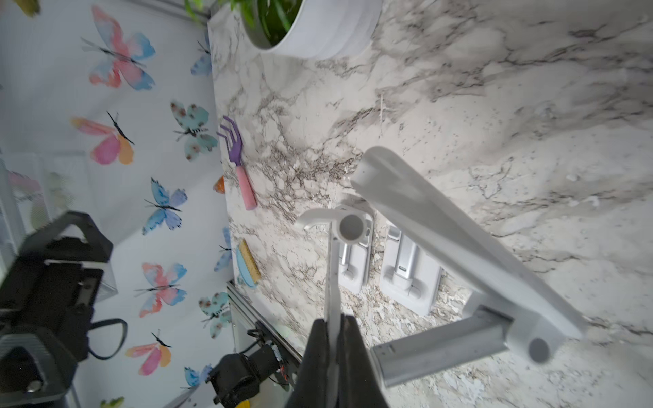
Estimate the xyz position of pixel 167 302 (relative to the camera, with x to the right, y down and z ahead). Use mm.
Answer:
(-471, 273, 668)

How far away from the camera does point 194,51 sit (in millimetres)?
606

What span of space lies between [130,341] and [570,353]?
34.82 inches

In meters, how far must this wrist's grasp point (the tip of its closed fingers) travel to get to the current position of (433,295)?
0.196

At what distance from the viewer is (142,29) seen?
52.9cm

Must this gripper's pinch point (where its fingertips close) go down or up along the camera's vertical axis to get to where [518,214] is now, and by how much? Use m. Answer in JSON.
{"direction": "up", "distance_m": 0.041}

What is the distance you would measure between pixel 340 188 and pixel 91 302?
0.304 meters

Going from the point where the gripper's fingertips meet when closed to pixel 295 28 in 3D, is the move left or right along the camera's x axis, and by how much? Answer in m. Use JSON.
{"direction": "left", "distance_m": 0.028}

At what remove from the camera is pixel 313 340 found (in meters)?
0.080

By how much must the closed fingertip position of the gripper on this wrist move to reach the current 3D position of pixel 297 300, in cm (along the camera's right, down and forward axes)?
(-6.6, 14.0, 38.3)

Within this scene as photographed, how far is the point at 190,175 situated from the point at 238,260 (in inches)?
10.51

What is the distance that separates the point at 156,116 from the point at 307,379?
0.716 meters

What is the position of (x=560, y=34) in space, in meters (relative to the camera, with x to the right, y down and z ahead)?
(0.169, -0.114, 0.165)

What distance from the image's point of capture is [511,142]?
19.5 centimetres

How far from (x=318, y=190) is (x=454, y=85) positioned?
225 mm

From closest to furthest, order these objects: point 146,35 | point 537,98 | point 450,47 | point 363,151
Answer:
point 537,98 → point 450,47 → point 363,151 → point 146,35

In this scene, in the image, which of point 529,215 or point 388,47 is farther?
point 388,47

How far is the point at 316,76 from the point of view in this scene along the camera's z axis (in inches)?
13.31

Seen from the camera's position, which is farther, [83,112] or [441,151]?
[83,112]

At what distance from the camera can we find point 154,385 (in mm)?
666

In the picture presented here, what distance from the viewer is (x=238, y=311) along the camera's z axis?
28.78 inches

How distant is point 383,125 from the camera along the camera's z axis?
27.5 centimetres

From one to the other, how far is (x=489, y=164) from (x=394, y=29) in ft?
0.543

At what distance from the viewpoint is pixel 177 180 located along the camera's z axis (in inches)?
25.04

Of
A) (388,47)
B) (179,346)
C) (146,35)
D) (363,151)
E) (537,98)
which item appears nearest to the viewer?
(537,98)

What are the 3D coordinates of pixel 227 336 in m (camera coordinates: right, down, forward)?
(-0.356, 0.439, 0.805)
